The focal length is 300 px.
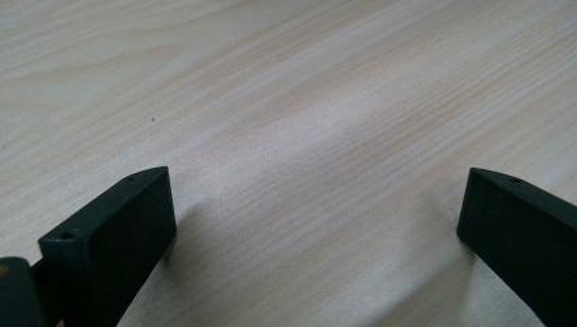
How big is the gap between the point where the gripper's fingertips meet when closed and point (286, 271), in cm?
3.6

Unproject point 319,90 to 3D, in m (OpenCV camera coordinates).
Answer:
(0.016, -0.039, 0.158)

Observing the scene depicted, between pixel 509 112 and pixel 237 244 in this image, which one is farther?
pixel 509 112

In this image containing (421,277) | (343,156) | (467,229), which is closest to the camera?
(467,229)

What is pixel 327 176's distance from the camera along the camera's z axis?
0.439 feet

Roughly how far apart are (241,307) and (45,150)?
0.120 m

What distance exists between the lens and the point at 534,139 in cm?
14.4

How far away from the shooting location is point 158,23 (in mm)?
180

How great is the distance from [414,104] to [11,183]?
197 millimetres

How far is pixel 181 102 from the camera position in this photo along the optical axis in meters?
0.153

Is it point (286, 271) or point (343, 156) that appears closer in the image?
point (286, 271)

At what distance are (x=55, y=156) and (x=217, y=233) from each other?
0.090 meters

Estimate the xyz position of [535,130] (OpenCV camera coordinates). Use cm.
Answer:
(12.4, -1.7, 14.7)

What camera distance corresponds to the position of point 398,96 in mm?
156

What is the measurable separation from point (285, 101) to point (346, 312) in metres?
0.101

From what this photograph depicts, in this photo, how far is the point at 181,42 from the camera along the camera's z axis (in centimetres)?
17.3

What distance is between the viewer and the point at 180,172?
135 millimetres

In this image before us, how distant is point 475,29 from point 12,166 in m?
0.263

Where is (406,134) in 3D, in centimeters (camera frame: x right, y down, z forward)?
(5.8, -1.5, 14.5)

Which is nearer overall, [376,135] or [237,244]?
[237,244]

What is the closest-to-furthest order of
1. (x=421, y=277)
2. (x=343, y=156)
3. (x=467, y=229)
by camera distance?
(x=467, y=229), (x=421, y=277), (x=343, y=156)

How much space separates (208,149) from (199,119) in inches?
0.74

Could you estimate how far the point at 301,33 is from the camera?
178mm

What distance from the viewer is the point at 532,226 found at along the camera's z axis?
0.073m

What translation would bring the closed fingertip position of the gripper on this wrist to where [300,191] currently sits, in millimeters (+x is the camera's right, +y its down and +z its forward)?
(-5, 5, 17)

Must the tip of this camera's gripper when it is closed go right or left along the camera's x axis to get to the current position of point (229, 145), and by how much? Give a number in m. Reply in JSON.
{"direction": "left", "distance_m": 0.038}

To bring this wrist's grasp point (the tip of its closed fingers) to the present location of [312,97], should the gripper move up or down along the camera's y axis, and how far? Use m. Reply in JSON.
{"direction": "up", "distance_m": 0.042}
